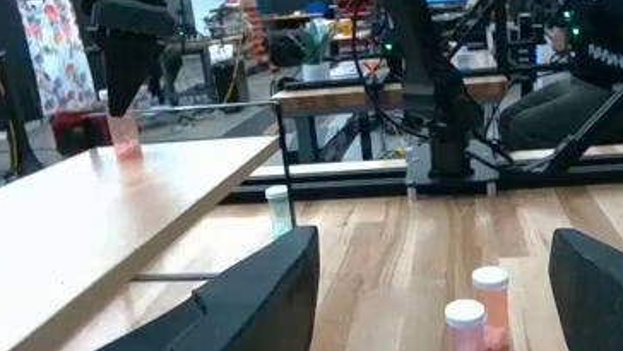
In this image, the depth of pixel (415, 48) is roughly 26.7 inches.
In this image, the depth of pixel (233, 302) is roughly 2.9 inches.
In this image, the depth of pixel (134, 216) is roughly 14.1 inches.
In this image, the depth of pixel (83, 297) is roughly 10.5 inches.
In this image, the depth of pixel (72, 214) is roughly 14.7 inches.
